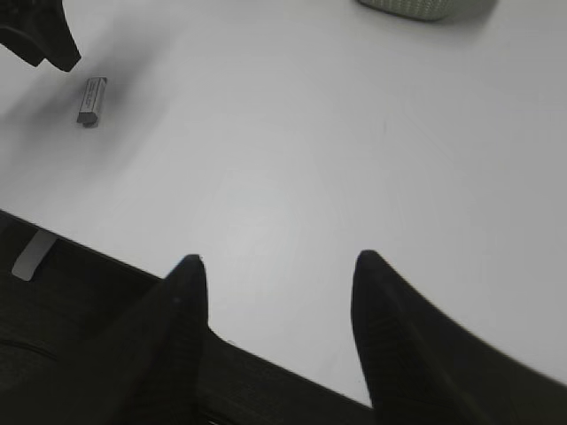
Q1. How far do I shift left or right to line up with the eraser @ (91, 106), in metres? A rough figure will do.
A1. Left: 0.18 metres.

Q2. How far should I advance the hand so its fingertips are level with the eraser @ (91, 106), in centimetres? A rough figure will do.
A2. 33 centimetres.

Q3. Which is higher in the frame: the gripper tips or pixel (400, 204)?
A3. Pixel (400, 204).

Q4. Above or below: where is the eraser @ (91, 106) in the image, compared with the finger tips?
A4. Above.

